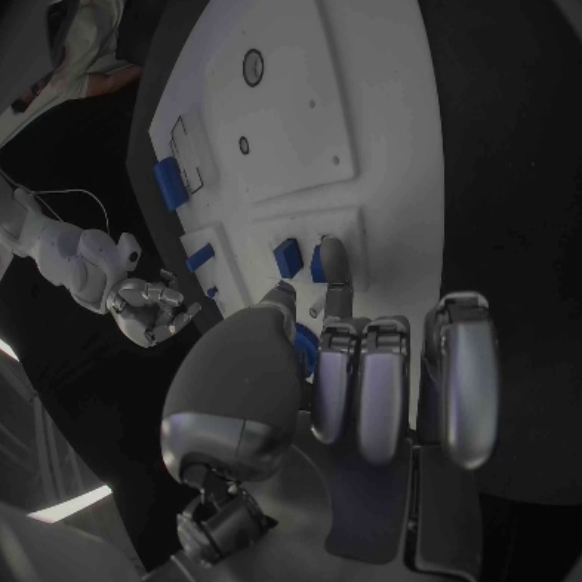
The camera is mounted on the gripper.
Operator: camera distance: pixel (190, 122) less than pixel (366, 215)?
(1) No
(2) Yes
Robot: 1
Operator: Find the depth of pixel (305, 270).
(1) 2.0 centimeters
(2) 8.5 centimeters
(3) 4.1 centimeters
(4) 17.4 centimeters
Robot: 4
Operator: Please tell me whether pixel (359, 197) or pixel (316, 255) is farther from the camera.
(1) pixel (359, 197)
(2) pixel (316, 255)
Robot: 2
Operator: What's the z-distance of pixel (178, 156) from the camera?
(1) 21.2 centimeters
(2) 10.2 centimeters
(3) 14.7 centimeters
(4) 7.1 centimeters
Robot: 1
